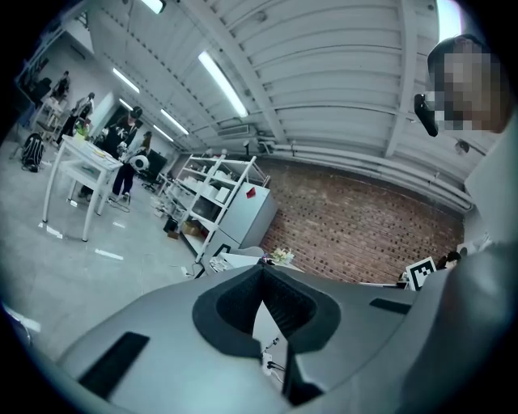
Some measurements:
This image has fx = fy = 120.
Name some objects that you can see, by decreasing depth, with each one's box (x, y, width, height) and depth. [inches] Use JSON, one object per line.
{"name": "white storage box", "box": [203, 185, 16, 14], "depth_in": 91.1}
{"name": "cardboard box", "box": [182, 222, 18, 14], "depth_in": 83.4}
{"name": "white storage box", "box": [215, 187, 15, 17], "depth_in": 81.7}
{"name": "grey chair", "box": [194, 244, 70, 35], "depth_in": 53.5}
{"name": "white table", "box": [220, 253, 41, 15], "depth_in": 29.6}

